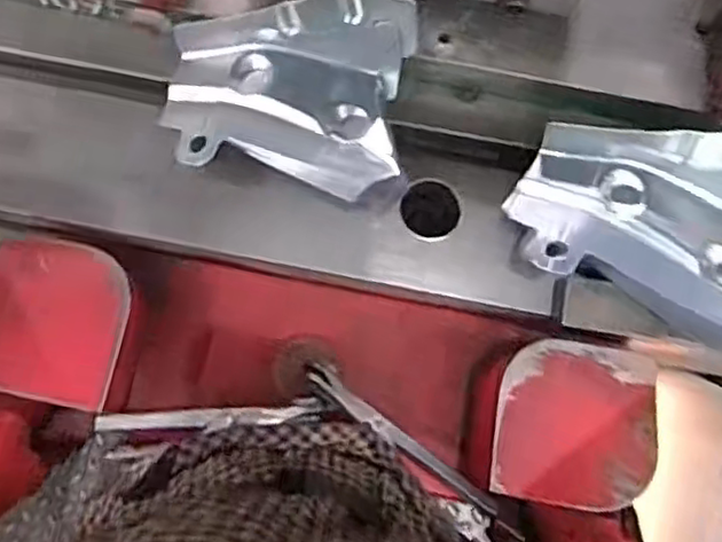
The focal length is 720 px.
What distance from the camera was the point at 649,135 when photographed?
55.3cm

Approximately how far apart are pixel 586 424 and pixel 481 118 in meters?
0.255

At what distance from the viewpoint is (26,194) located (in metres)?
0.618

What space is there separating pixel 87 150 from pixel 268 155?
0.183m

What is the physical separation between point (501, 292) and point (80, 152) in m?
0.386

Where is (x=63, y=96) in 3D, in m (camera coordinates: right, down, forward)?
(-0.262, -0.154, 0.599)

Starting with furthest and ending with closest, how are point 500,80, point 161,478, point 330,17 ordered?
point 500,80, point 330,17, point 161,478

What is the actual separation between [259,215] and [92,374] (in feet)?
0.593

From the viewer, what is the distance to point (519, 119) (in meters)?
0.605

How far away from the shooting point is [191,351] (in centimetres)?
61.5

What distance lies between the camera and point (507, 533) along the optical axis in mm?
559

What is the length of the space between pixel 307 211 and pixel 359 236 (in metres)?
0.048

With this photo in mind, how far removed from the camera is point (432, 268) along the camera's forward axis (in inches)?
24.11

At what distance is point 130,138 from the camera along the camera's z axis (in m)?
0.621

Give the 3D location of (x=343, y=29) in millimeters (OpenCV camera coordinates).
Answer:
(-14, -190, 539)

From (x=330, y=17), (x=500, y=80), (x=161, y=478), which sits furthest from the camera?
(x=500, y=80)

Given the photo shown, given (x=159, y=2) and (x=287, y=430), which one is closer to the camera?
(x=287, y=430)

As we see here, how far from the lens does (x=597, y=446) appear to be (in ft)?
1.807

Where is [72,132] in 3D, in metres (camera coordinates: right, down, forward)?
(-0.258, -0.125, 0.612)

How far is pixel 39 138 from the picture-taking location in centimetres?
60.5

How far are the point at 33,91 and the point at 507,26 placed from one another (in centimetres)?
40.7

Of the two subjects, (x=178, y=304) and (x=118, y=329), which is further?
(x=178, y=304)

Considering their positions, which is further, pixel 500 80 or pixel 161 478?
pixel 500 80
